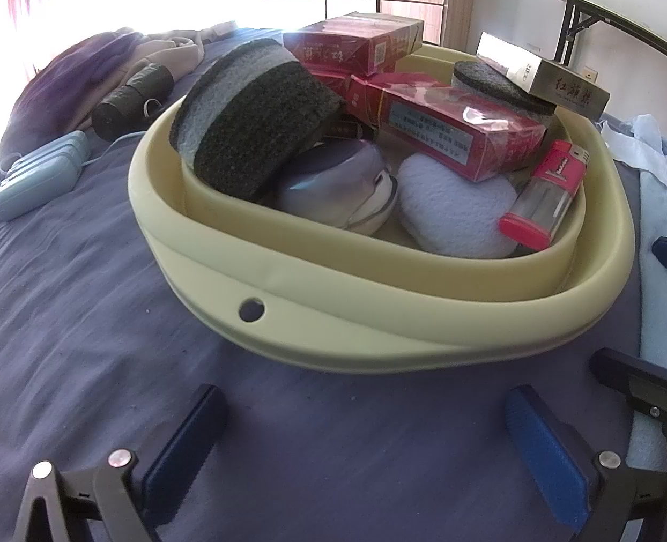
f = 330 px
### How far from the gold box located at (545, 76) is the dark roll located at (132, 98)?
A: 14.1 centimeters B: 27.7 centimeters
B

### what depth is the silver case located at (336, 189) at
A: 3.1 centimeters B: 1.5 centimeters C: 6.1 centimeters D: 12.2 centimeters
D

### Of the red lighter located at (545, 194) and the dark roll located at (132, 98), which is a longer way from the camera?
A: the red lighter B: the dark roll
B

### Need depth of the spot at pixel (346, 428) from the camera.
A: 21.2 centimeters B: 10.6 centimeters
B

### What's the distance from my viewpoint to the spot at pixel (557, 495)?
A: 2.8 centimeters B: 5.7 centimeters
B

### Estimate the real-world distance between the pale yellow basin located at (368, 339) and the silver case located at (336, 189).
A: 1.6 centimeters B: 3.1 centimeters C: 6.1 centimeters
C

